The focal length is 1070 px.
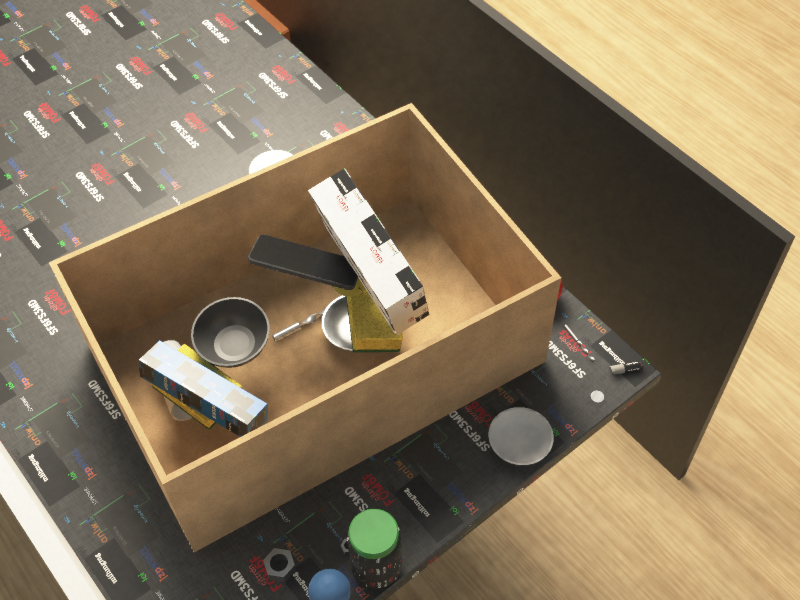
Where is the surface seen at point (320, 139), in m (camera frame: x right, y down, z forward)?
(-0.144, -0.292, 1.936)

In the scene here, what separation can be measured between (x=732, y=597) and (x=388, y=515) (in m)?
1.024

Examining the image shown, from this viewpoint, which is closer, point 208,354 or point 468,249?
point 208,354

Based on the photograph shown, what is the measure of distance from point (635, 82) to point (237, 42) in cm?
128.4

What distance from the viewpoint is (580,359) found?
65.29 inches

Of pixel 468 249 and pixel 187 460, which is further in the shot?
pixel 468 249

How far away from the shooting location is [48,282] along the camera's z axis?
5.776ft

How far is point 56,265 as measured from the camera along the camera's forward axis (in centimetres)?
150.4

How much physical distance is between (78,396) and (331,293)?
1.395ft

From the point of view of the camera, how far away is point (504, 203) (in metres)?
2.202

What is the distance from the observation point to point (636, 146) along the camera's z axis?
174.5 centimetres

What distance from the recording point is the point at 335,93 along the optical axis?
2.003 metres

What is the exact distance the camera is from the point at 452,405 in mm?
1591

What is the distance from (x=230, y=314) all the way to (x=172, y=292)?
14.2cm

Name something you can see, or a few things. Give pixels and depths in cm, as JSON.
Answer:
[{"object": "phone", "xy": [303, 262], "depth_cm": 156.4}, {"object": "box", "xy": [370, 251], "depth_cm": 142.8}]

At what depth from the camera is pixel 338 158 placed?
1.666m

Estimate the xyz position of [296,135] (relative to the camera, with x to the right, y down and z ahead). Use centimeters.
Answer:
(-18.9, -30.0, 194.3)

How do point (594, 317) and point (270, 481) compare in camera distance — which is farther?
point (594, 317)
